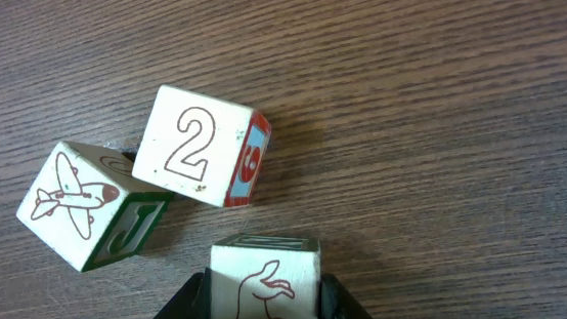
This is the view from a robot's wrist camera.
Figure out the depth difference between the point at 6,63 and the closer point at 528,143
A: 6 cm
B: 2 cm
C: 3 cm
C: 3 cm
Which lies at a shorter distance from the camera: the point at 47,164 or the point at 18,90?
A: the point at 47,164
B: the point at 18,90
A: the point at 47,164
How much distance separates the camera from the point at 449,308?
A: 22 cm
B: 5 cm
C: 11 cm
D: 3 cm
C: 11 cm
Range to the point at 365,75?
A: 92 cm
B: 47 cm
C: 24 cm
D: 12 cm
D: 12 cm
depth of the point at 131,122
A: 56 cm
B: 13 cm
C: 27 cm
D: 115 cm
B: 13 cm
